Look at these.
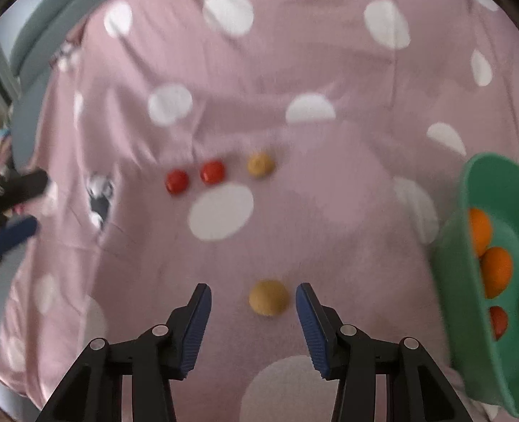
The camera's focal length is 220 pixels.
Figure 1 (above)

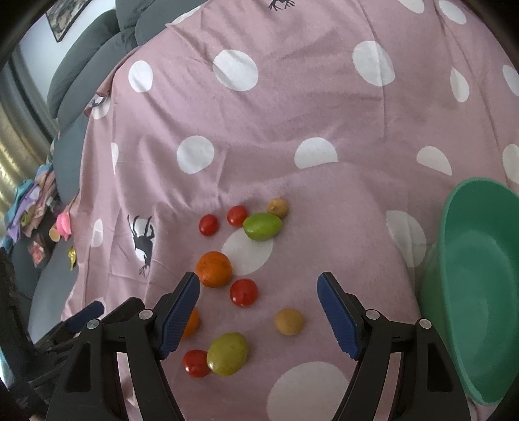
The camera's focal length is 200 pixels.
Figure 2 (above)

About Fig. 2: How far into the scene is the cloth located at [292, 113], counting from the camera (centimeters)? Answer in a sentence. The scene depth at the cloth located at [292, 113] is 26.0 centimetres.
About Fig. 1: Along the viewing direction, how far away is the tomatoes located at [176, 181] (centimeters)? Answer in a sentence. The tomatoes located at [176, 181] sit 23.6 centimetres from the camera.
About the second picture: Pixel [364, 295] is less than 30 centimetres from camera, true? yep
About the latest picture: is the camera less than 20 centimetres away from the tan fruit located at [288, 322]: yep
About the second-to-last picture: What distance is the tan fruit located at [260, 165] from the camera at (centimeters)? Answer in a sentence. The tan fruit located at [260, 165] appears at a camera distance of 22.1 centimetres.
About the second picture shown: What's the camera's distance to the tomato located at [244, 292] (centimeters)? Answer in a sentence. Along the camera's viewing axis, the tomato located at [244, 292] is 18.7 centimetres out.
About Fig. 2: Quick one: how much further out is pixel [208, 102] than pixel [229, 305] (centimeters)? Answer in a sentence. Pixel [208, 102] sits deeper in the scene than pixel [229, 305], by 6.3 centimetres.
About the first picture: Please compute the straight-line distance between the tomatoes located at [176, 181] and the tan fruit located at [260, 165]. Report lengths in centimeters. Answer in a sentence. The distance of the tomatoes located at [176, 181] from the tan fruit located at [260, 165] is about 9.6 centimetres.
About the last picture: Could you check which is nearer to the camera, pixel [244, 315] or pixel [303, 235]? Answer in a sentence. Of pixel [244, 315] and pixel [303, 235], the one in front from the camera's view is pixel [244, 315].
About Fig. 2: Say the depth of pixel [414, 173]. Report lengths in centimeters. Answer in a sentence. The scene depth at pixel [414, 173] is 21.2 centimetres.
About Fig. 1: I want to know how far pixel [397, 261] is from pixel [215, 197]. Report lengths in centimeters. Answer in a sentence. The actual distance between pixel [397, 261] and pixel [215, 197] is close to 18.1 centimetres.
